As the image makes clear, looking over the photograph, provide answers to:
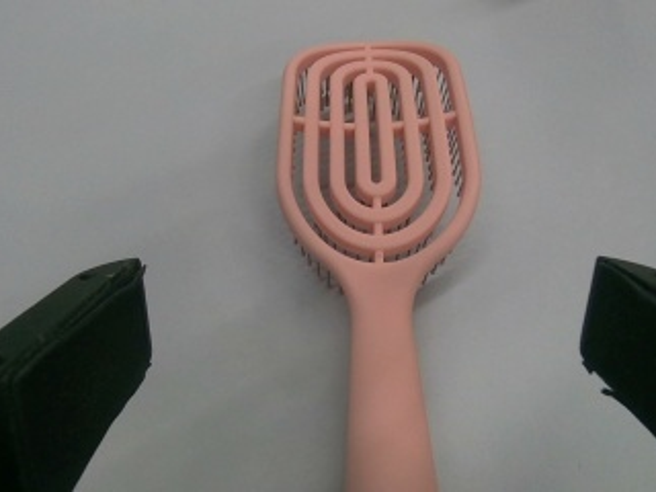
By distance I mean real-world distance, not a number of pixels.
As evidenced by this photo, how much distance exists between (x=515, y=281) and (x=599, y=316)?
10.1cm

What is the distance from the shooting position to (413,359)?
13.9 centimetres

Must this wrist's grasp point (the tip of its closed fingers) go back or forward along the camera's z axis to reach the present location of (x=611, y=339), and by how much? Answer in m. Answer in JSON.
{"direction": "back", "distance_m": 0.032}

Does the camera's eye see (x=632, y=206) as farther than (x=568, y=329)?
Yes

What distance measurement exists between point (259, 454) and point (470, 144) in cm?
13.5

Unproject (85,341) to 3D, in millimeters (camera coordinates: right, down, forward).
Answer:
(-38, 15, 68)

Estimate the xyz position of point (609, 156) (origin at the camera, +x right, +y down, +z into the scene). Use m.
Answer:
(0.136, -0.043, 0.216)

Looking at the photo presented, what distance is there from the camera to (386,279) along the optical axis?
0.15 metres

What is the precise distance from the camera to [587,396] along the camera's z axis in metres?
0.16

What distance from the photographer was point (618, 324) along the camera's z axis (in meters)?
0.08

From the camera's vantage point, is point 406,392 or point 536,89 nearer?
point 406,392

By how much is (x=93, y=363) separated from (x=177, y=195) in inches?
5.26

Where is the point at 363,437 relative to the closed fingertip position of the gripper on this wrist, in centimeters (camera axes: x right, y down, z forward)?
(0.3, 4.7, 1.2)

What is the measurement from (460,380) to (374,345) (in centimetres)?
4.4

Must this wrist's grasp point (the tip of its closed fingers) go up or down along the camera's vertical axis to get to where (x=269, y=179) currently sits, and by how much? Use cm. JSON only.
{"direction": "up", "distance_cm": 3.8}

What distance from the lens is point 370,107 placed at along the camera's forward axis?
0.18 m

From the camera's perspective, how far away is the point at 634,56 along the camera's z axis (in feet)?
0.83

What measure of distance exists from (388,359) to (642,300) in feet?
0.25

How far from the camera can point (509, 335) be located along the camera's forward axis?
0.562 feet

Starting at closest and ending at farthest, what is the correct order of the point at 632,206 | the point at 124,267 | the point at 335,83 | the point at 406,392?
the point at 124,267 → the point at 406,392 → the point at 335,83 → the point at 632,206

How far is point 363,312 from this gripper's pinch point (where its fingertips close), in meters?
0.04

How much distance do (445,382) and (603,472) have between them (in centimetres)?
5.8

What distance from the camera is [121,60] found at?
0.23 m

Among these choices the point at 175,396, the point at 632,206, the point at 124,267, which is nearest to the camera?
the point at 124,267

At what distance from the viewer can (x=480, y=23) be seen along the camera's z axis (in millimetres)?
260

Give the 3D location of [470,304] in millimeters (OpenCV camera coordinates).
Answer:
(56, 23, 177)
